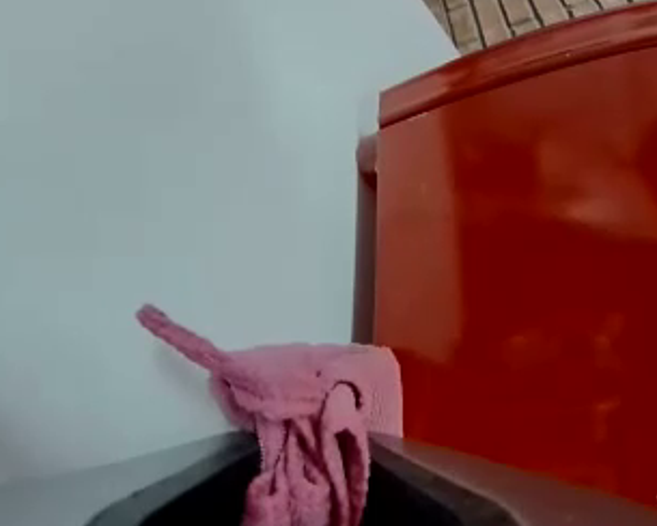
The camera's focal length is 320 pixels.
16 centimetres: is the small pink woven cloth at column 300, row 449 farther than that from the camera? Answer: No
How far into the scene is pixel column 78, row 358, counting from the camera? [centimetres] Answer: It's 6.8 centimetres away.
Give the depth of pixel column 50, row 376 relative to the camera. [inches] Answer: Approximately 2.5 inches.
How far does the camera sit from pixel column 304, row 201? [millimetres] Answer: Looks like 138 millimetres.
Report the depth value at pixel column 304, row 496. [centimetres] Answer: 7.8 centimetres from the camera.
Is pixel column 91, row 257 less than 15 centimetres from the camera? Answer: Yes
